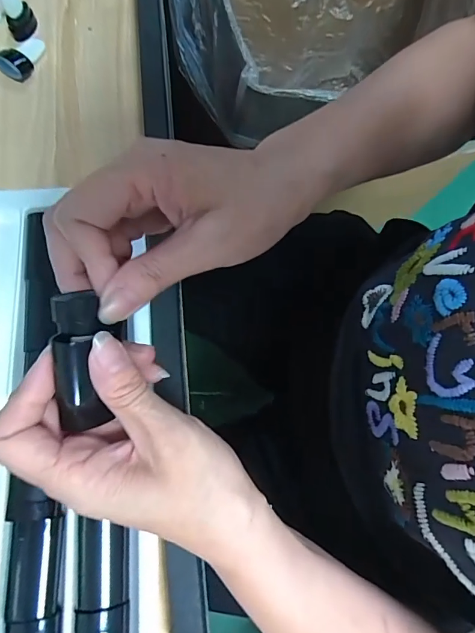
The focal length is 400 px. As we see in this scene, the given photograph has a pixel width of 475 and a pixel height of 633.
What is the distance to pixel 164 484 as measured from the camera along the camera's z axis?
17.1 centimetres

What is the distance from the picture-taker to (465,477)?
18.9cm

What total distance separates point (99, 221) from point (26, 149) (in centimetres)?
25.8

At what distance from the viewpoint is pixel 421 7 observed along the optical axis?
778 mm

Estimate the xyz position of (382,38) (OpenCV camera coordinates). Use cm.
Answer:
(29.3, -56.5, 79.8)

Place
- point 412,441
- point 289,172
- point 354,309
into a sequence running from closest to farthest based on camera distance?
point 289,172 → point 412,441 → point 354,309

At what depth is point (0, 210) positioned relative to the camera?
1.074 feet

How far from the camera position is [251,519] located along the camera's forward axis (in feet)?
0.608

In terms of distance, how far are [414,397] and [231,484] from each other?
12.3cm

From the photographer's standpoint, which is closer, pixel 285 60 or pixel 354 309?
pixel 354 309

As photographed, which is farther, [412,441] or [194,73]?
[194,73]

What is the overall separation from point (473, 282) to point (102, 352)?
18.8 cm

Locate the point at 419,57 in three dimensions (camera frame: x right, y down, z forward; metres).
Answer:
(0.126, -0.180, 0.274)

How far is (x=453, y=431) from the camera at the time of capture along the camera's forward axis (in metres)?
0.200

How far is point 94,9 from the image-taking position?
406mm

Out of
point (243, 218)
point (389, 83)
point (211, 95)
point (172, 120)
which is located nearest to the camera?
point (243, 218)

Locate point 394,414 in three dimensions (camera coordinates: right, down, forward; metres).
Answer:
(0.099, 0.062, 0.253)

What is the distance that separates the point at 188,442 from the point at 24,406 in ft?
0.244

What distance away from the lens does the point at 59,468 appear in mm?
167

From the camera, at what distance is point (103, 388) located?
0.182 m

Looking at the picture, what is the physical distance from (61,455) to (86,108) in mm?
331

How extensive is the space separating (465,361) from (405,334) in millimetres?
49
